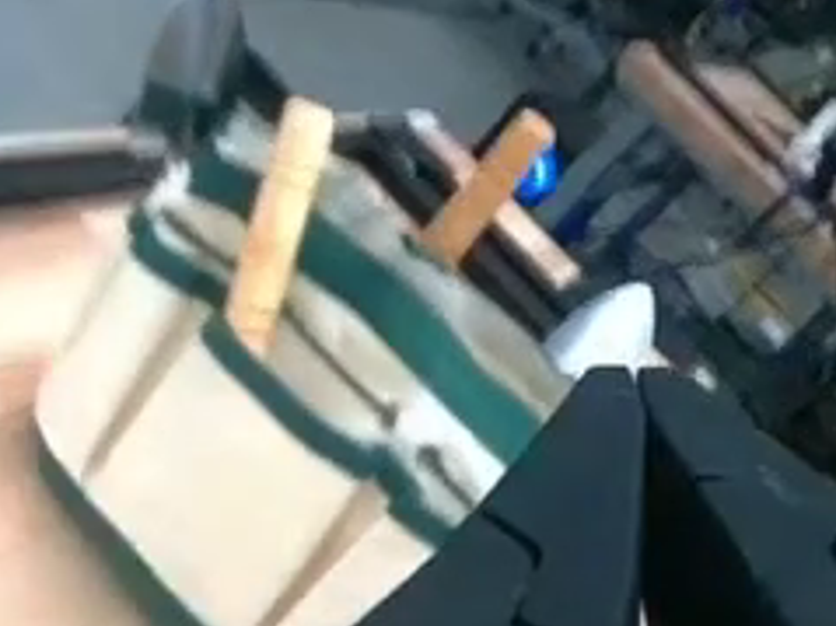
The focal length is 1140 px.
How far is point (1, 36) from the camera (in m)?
2.462
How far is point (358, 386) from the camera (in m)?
0.378
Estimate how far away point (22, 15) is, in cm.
258.8
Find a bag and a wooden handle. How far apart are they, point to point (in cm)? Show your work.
Bag: pixel (267, 477), depth ≈ 38.0 cm
Wooden handle: pixel (306, 120), depth ≈ 37.4 cm
Offset in the image plane ≈ 12.0 cm
Depth offset = 38.0 − 37.4 = 0.6 cm
Straight-line distance = √(offset in the image plane² + depth offset²) = √(12.0² + 0.6²) = 12.0 cm
